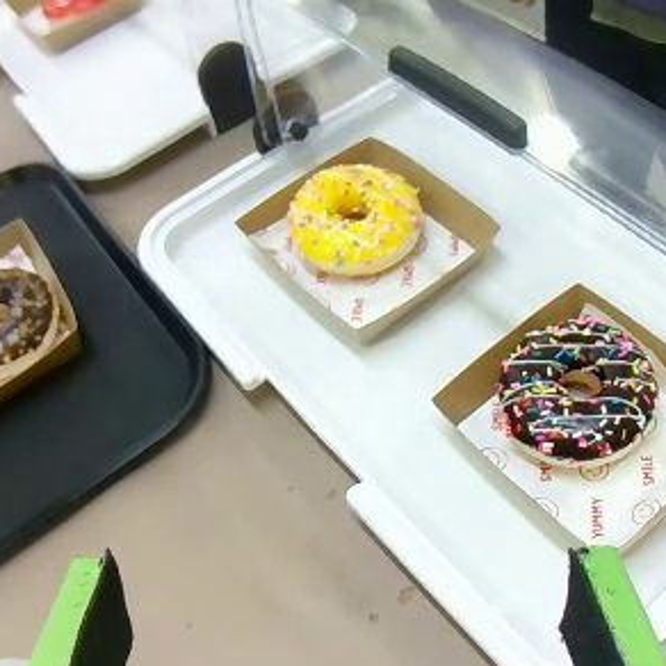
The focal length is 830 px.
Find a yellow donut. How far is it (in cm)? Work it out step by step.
Location: (354, 217)
Edges: (288, 220), (420, 220)
Apparent size = 420 − 288 = 132 px
Physical size ≈ 9.1 cm
Distance = focal length × physical size / apparent size = 830 × 9.1 / 132 = 57.2 cm
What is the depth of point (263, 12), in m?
0.568
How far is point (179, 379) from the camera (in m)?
0.539
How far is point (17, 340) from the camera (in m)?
0.538
